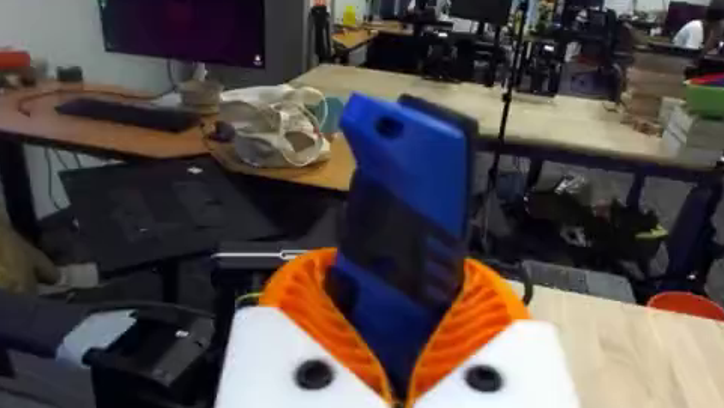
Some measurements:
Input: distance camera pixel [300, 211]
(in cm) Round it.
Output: 126cm.
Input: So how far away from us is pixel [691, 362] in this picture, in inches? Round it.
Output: 29in.
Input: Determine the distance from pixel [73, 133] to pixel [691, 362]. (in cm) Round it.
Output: 150cm.
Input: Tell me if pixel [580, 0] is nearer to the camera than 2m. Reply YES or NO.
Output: NO.
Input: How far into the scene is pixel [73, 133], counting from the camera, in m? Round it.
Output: 1.50m.
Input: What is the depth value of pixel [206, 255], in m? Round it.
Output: 0.79m.
